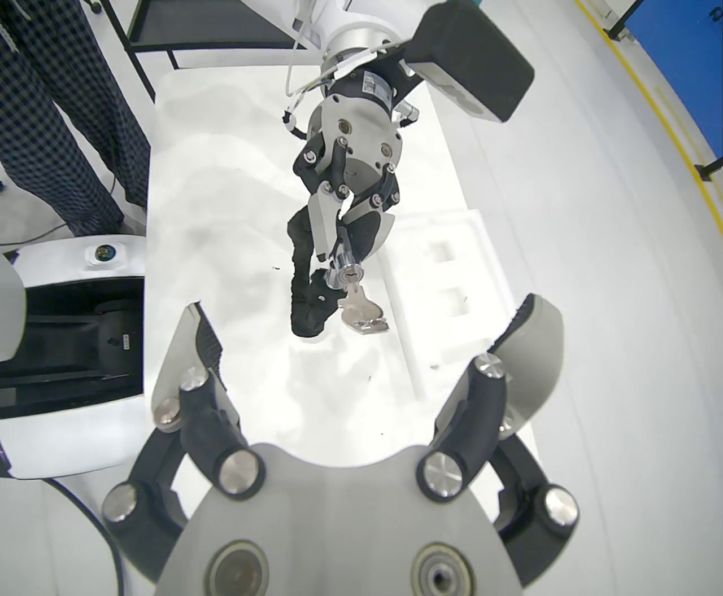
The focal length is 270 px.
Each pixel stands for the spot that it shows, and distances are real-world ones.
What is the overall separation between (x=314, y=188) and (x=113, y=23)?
112.5cm

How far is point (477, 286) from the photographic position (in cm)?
47.2

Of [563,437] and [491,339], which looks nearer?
[491,339]

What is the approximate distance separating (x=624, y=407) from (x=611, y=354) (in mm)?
240

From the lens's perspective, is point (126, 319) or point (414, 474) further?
point (126, 319)

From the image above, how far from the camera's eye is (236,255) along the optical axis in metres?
0.458

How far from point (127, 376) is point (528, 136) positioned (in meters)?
2.048

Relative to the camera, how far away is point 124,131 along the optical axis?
2.415 ft

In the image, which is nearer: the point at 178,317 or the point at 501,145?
the point at 178,317

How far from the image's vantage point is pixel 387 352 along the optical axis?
17.86 inches

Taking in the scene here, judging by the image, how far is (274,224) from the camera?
48.2 cm

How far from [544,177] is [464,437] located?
5.804ft

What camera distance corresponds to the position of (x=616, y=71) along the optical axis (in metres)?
1.798

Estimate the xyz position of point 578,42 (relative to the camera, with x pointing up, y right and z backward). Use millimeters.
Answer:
(1852, 1723, -1818)

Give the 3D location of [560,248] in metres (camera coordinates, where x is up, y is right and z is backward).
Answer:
(0.184, 1.025, -1.283)

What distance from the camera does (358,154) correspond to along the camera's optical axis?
0.203m

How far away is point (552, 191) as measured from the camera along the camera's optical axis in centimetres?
137.2
